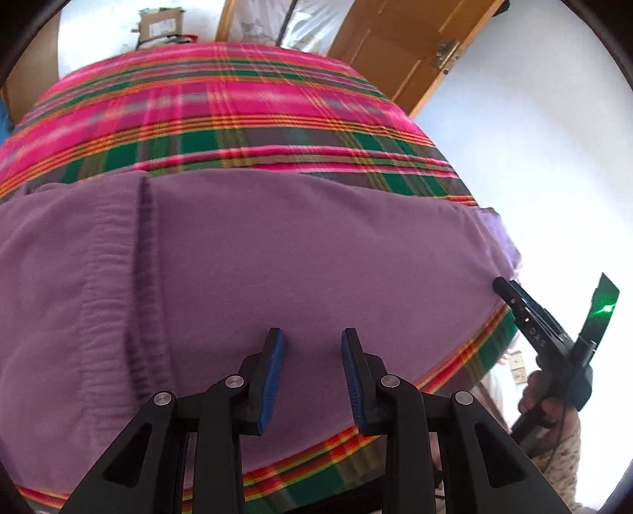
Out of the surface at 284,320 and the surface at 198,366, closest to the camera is the surface at 198,366.
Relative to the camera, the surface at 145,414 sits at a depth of 2.4 inches.
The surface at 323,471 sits 4.9 inches from the camera.
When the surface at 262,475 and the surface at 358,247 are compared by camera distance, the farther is the surface at 358,247.
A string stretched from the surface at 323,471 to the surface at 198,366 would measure 4.2 inches.
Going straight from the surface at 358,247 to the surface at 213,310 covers 4.6 inches.
